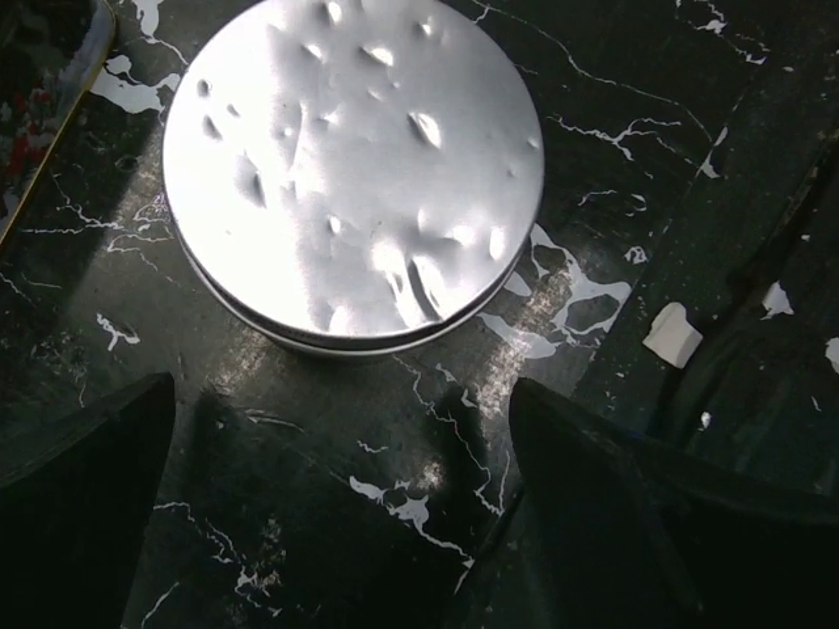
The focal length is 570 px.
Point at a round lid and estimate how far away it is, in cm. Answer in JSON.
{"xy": [353, 156], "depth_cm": 11.8}
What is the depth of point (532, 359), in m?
0.179
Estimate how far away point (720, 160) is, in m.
0.196
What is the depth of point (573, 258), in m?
0.184
